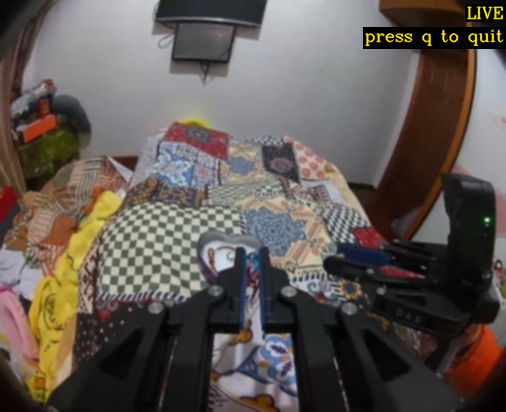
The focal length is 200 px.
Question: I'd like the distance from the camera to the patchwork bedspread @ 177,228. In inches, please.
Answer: about 12.3 inches

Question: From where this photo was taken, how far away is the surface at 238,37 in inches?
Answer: about 38.6 inches

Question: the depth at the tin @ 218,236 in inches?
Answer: about 11.7 inches

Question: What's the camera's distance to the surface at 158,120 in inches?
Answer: about 48.3 inches

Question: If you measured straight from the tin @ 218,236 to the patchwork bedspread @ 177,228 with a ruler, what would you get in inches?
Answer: about 3.0 inches

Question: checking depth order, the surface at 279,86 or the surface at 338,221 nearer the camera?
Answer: the surface at 338,221

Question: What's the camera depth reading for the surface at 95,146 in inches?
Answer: about 46.0 inches

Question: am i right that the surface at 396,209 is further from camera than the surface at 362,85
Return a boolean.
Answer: true

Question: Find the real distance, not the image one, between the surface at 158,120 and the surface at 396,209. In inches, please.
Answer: about 92.6 inches

